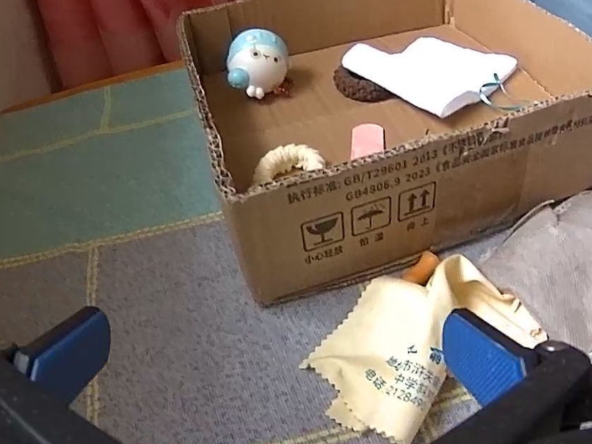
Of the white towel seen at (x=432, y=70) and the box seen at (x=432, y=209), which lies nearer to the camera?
the box
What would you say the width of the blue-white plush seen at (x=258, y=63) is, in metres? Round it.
0.05 m
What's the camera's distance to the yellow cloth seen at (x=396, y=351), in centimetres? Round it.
21 cm
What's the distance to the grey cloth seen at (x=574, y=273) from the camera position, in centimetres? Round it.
23 cm
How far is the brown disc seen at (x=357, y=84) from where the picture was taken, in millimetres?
371 mm
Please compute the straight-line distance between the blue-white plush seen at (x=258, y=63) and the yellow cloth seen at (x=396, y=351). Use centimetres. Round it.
23 cm
